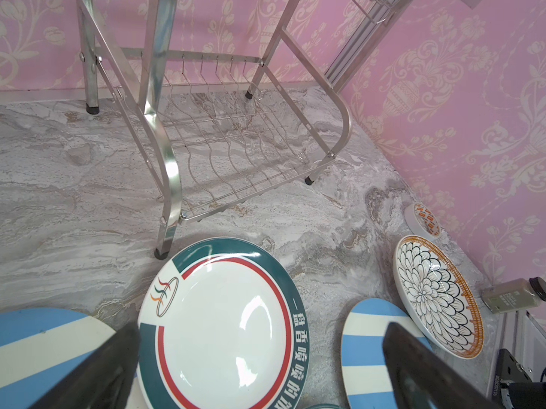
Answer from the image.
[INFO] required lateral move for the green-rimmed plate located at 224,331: Left
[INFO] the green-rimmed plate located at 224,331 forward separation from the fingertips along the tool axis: 14 centimeters
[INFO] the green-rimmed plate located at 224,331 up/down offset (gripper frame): 18 centimeters down
